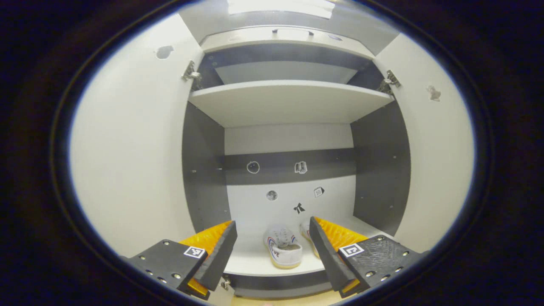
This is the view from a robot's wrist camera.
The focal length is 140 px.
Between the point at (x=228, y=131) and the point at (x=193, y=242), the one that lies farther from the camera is the point at (x=228, y=131).
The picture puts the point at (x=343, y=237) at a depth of 8 cm.
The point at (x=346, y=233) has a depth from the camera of 9 cm.
